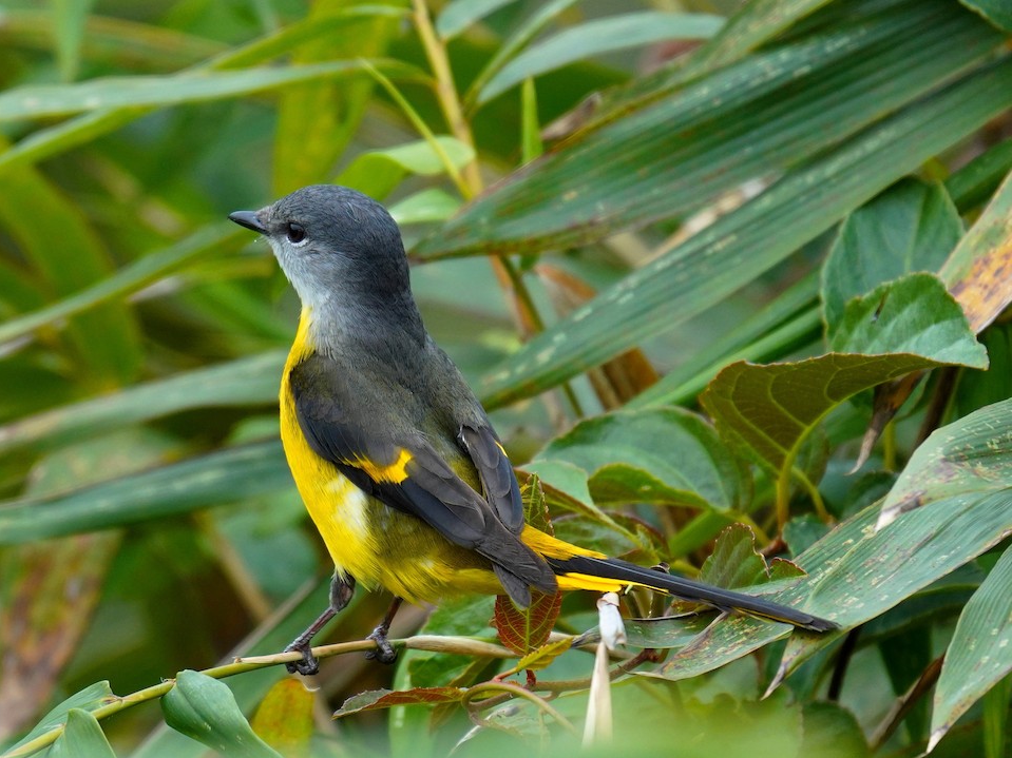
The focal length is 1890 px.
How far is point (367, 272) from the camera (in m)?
0.489
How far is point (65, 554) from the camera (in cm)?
58.1
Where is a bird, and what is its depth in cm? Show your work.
Location: (412, 438)
Edges: (240, 215), (529, 604)
Apparent size = sqrt((529 - 240)^2 + (604 - 215)^2) = 485 px
Real size: about 11.5 cm
Depth = focal length * real size / apparent size = 1890 * 11.5 / 485 = 44.8 cm
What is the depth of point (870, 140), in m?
0.451
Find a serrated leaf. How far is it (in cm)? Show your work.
Location: (842, 374)
Edges: (719, 430), (956, 306)
Apparent size = sqrt((956 - 719)^2 + (430 - 306)^2) = 267 px
Real size: about 5.4 cm
Depth = focal length * real size / apparent size = 1890 * 5.4 / 267 = 38.2 cm
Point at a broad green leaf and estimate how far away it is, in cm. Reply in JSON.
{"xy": [104, 503], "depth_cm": 49.6}
